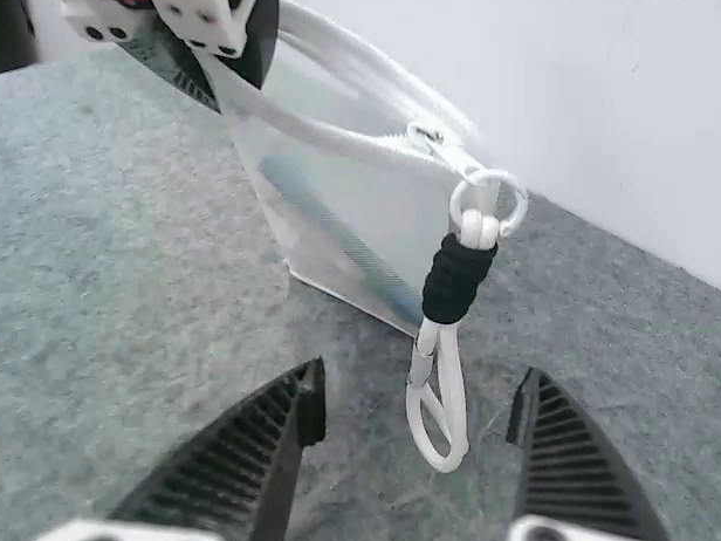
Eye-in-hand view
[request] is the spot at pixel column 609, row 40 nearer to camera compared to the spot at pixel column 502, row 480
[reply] No.
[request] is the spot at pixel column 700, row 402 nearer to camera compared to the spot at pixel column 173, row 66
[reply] No.
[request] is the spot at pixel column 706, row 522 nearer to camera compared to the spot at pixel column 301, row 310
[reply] Yes.
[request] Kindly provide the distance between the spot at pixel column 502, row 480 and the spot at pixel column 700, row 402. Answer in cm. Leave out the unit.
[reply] 13.0
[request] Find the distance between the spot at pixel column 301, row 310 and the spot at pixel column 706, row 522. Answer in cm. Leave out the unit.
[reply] 23.6
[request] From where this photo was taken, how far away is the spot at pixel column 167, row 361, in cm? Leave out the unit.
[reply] 29.6
